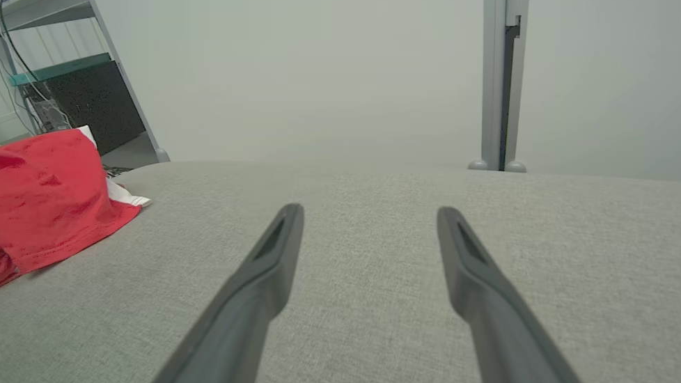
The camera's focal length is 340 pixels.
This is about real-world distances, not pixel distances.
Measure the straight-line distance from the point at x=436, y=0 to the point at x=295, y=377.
approximately 58.7 cm
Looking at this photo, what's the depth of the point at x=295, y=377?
approximately 19.5 cm
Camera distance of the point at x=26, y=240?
approximately 35.7 cm
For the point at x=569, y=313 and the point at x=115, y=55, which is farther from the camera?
the point at x=115, y=55
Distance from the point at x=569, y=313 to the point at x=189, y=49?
approximately 92.2 cm
